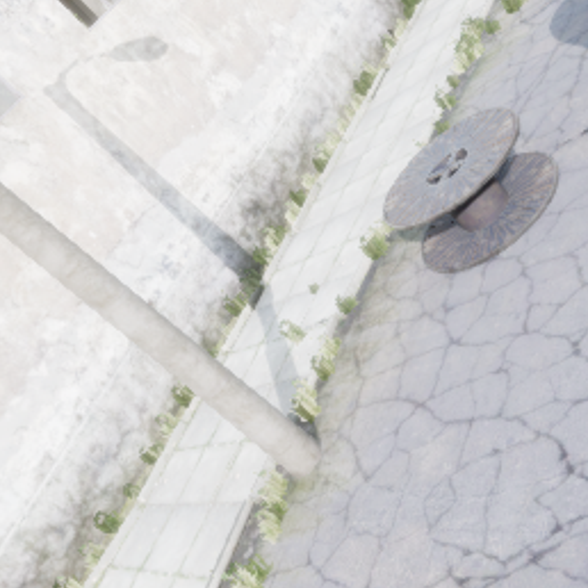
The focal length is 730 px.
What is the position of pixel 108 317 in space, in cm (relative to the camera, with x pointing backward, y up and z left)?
(-765, -25, 197)

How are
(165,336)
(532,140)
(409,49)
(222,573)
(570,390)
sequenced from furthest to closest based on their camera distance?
(409,49) > (532,140) > (222,573) > (165,336) > (570,390)

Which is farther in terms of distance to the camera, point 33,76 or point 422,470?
point 33,76

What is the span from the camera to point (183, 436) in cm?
1196

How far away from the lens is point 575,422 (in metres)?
6.29

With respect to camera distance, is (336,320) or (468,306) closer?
(468,306)

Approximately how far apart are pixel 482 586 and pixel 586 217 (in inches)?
167

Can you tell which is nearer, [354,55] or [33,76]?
[33,76]

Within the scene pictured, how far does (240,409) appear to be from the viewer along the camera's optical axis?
26.9 feet

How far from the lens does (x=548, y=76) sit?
1117 cm

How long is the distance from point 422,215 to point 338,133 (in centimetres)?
866

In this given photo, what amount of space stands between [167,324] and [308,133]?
382 inches

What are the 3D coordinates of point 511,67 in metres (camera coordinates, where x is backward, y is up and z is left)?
(-12.42, 3.85, -3.68)

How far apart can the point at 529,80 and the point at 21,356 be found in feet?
29.8

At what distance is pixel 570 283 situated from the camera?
7552mm

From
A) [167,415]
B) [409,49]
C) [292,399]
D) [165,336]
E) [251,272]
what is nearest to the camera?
[165,336]

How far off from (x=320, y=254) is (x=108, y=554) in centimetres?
601

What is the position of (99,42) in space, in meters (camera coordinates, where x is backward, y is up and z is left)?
(-13.57, 4.74, 3.68)

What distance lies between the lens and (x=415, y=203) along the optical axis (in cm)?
933

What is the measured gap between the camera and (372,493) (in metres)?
7.58

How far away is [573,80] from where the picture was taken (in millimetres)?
10483

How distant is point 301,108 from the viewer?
653 inches

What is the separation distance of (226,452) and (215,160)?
655cm
